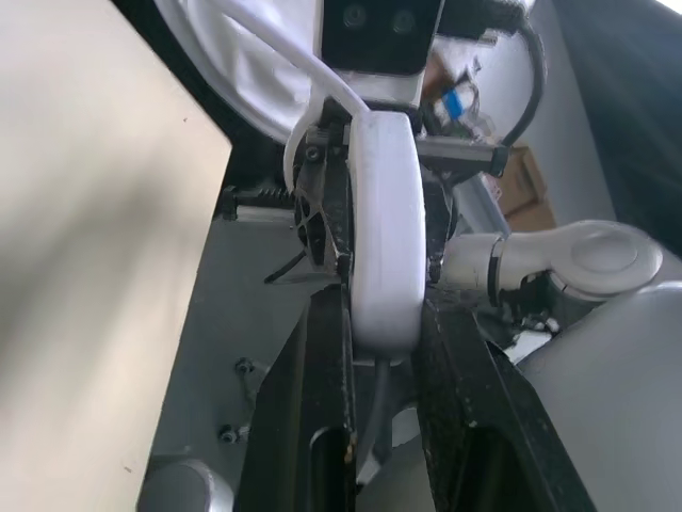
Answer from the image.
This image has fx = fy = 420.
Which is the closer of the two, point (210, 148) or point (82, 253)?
point (82, 253)
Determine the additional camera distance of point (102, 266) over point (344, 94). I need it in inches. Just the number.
5.3
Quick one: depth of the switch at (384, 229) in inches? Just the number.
3.2
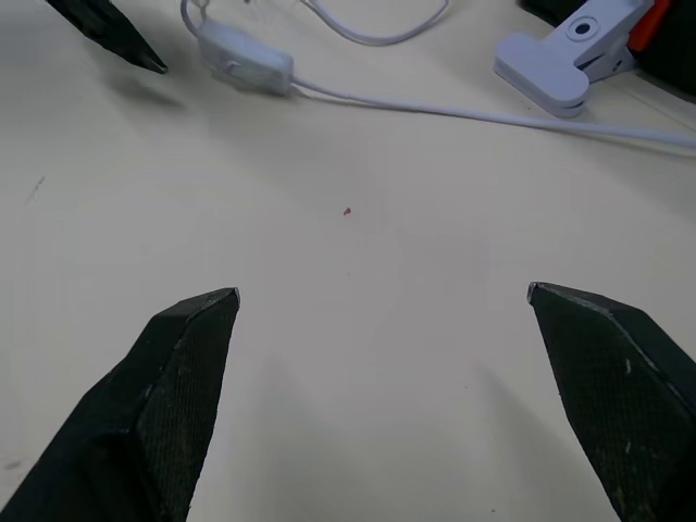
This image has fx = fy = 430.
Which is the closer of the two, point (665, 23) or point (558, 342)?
point (558, 342)
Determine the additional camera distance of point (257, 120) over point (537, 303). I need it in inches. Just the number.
6.3
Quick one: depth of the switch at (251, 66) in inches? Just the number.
10.1
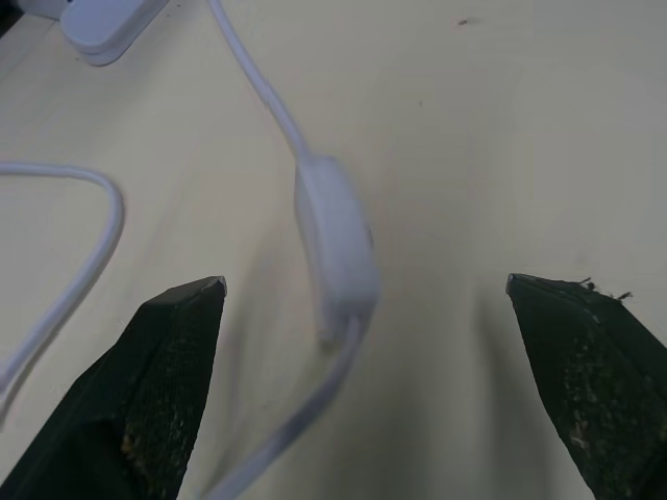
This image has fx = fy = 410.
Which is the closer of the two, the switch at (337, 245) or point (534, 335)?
point (534, 335)
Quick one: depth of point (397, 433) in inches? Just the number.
4.4
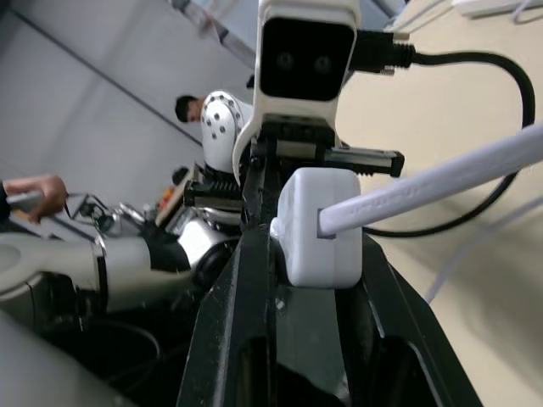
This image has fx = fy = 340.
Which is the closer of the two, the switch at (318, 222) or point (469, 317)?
switch at (318, 222)
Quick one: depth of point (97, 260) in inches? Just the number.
11.5
